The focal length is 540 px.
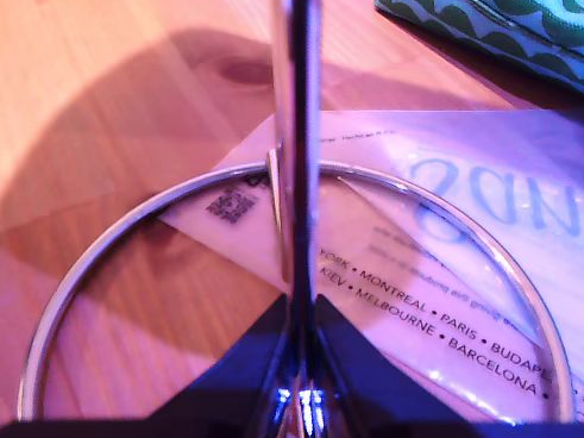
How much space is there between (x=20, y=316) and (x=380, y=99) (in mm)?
144

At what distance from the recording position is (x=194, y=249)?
165 millimetres

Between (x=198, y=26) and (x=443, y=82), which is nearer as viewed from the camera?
(x=443, y=82)

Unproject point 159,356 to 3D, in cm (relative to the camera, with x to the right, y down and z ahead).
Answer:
(-3.5, 3.6, 14.3)

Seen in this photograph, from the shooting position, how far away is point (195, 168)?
186 mm

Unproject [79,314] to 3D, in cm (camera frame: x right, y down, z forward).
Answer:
(-5.9, 2.6, 15.1)

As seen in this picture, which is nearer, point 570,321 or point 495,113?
point 570,321

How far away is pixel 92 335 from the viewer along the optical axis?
14.7cm

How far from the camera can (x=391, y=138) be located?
195mm

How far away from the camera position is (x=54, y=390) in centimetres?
13.8

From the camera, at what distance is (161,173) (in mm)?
185

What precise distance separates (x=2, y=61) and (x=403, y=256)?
0.184 meters

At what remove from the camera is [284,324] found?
0.371 ft

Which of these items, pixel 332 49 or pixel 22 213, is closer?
pixel 22 213

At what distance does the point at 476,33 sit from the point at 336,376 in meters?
0.162

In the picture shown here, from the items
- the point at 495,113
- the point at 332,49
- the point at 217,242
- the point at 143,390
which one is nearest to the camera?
the point at 143,390

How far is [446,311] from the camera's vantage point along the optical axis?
152 millimetres

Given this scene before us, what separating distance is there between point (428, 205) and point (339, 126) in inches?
1.86

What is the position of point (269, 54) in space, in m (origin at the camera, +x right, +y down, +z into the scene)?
(-0.010, -0.071, 0.229)

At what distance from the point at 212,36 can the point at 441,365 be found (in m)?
0.169

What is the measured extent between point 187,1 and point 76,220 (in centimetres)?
13.5

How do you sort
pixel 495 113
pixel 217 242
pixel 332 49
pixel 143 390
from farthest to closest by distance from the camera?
pixel 332 49 → pixel 495 113 → pixel 217 242 → pixel 143 390

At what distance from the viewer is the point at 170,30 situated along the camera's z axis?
240 millimetres
